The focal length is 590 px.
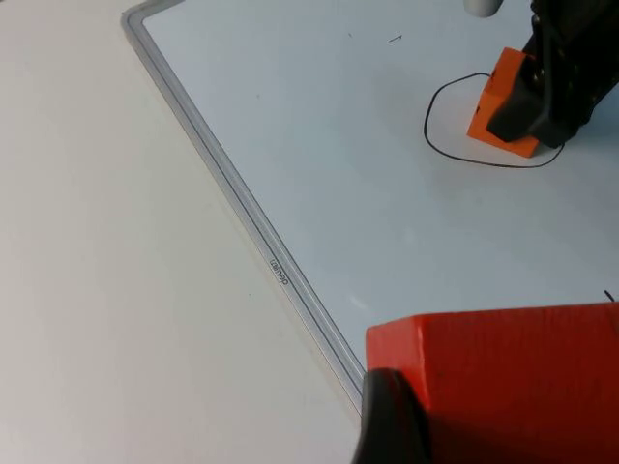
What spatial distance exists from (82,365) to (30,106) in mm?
237

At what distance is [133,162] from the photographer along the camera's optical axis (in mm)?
473

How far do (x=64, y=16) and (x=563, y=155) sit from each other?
452mm

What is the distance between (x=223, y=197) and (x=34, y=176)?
0.151m

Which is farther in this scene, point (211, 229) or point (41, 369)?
point (211, 229)

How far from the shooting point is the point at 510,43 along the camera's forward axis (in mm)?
513

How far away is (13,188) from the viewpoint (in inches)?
18.25

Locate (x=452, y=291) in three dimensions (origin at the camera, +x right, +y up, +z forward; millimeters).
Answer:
(97, -34, 412)

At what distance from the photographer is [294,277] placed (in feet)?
1.382

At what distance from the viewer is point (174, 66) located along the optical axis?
512 millimetres

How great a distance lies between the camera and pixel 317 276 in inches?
16.55

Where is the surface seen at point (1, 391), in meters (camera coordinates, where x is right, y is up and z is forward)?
(-0.203, -0.097, 0.391)

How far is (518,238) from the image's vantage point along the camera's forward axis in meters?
0.429

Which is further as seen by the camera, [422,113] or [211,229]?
[422,113]

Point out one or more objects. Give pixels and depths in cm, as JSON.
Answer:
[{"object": "red cube", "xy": [503, 388], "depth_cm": 10.6}]

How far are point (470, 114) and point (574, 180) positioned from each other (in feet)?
0.310

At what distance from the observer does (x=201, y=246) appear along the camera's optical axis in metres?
0.437

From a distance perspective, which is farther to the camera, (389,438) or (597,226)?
(597,226)
